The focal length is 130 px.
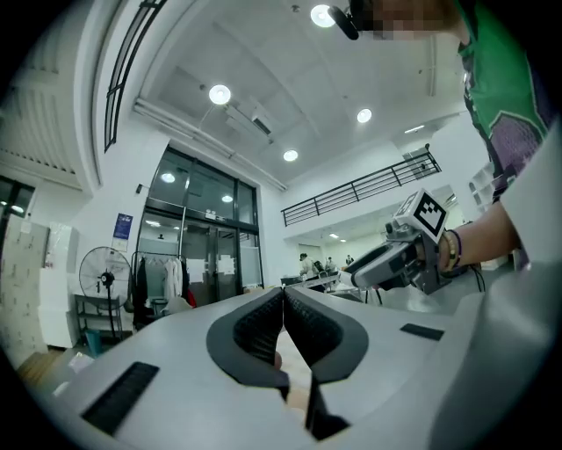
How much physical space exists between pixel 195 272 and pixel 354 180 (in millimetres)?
5675

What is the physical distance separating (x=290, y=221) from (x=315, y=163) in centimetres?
297.7

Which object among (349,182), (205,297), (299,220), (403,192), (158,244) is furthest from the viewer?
(299,220)

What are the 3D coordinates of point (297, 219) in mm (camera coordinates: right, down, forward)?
(681, -169, 5536)

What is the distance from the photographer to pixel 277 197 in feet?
19.880

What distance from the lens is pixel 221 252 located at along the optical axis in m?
3.463

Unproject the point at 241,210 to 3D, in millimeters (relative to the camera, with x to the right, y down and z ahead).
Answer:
(-1409, -463, 4672)

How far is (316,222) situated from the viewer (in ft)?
16.306

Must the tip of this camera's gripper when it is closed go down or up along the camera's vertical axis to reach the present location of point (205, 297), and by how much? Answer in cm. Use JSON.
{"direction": "down", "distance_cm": 173.9}

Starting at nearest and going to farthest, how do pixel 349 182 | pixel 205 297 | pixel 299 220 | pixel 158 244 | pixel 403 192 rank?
pixel 158 244 < pixel 205 297 < pixel 403 192 < pixel 349 182 < pixel 299 220

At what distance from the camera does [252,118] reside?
3008 mm

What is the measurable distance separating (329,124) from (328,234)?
15.210 feet

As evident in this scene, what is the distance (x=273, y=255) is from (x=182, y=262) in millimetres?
3069

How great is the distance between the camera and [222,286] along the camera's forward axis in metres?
3.168

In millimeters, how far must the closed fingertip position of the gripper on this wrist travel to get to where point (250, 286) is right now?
4237

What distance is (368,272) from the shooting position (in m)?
0.162

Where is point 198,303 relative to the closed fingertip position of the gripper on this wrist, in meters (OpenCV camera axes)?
(-1.917, 1.819, 2.419)

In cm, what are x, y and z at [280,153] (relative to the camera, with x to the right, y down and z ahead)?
(-1.9, -303.2, 536.8)

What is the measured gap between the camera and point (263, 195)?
5336 millimetres

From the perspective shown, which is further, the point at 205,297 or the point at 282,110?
the point at 282,110

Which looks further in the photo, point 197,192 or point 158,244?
point 197,192

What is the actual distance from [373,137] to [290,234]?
551.0cm

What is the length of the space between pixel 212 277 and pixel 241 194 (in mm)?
3088

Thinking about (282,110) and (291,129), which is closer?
(282,110)

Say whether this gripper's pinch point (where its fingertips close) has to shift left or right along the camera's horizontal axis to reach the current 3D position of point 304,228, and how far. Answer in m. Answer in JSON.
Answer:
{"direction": "right", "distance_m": 0.914}

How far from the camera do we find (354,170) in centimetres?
455.6

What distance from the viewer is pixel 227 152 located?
3857 mm
